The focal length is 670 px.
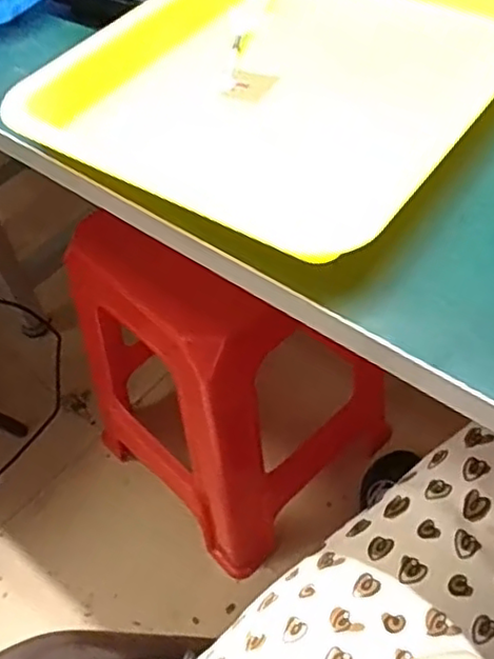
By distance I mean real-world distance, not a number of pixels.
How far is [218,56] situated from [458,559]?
0.379 meters

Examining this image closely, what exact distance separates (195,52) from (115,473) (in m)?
0.773

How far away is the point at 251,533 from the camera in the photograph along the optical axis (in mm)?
911

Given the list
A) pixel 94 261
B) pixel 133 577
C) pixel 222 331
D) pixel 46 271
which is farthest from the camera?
pixel 46 271

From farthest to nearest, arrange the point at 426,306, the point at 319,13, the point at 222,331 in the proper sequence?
1. the point at 222,331
2. the point at 319,13
3. the point at 426,306

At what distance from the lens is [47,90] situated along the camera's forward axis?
43.4 cm

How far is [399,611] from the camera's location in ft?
1.322

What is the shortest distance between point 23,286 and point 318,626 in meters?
1.006

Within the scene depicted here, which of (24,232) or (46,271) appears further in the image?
(24,232)

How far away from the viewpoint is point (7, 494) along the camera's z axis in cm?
110.6

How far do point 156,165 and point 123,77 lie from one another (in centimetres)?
9.8

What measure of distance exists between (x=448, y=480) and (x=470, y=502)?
0.022 m

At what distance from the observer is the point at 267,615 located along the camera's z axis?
0.435 meters

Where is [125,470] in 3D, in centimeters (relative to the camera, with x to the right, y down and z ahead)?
(-20.0, 23.2, 110.3)

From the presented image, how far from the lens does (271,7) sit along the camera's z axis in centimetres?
53.2

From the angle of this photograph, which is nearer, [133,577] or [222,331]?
[222,331]

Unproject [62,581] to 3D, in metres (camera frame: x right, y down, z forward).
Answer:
(-0.278, 0.381, 1.007)

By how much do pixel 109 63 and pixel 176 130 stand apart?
0.077 metres

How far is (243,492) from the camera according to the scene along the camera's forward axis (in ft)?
2.809

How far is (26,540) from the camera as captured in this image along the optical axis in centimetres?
105.6

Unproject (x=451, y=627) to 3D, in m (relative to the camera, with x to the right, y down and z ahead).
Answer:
(0.123, 0.180, 0.398)

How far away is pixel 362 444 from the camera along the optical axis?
102.9 centimetres

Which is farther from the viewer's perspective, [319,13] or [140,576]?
[140,576]
